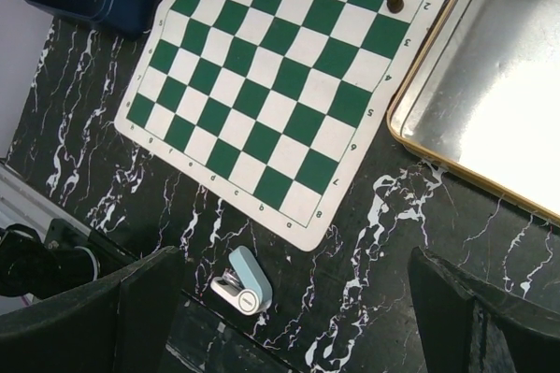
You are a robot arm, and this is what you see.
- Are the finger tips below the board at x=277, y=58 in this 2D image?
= yes
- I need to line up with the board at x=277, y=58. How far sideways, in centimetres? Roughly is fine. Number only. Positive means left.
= 3
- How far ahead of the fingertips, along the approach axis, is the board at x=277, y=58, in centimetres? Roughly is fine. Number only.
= 32
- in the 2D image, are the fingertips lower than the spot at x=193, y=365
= no
